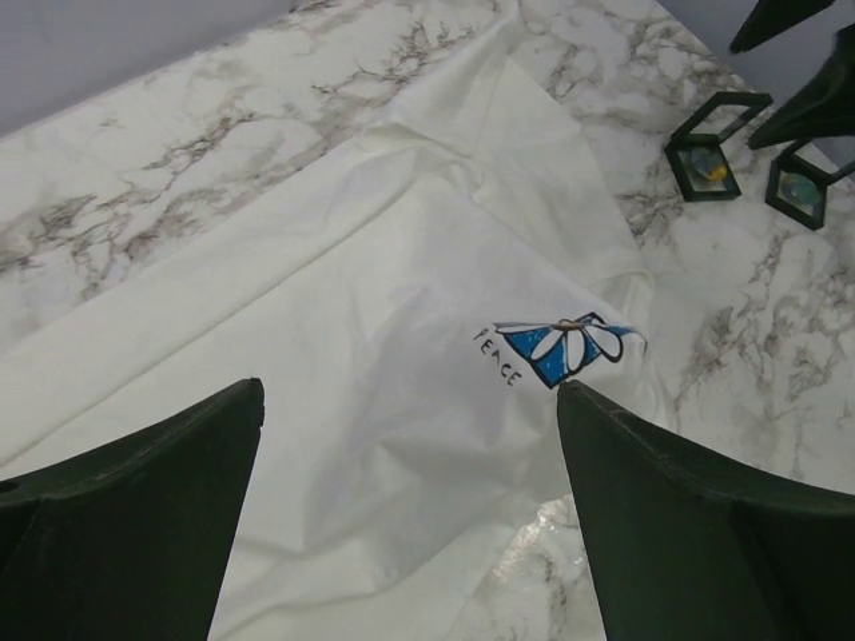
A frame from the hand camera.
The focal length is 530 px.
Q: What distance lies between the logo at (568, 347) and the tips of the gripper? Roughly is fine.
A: 14 cm.
